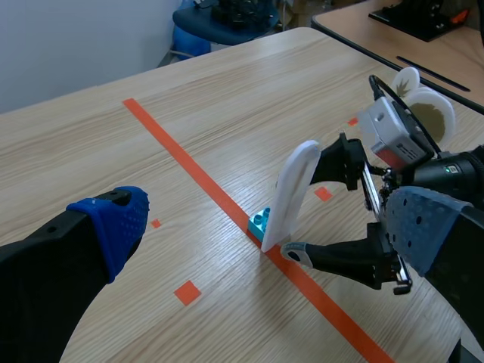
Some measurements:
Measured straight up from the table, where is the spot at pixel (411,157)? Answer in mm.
Roughly 156 mm
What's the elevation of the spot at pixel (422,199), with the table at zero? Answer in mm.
Roughly 238 mm
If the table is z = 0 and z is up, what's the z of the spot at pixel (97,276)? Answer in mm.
Roughly 215 mm
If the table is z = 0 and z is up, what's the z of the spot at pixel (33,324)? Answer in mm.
Roughly 232 mm
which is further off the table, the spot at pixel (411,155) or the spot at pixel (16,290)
The spot at pixel (16,290)
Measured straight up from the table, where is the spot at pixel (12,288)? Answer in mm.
Roughly 242 mm
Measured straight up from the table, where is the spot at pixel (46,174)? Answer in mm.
Roughly 0 mm
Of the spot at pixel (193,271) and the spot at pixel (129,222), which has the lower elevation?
The spot at pixel (193,271)
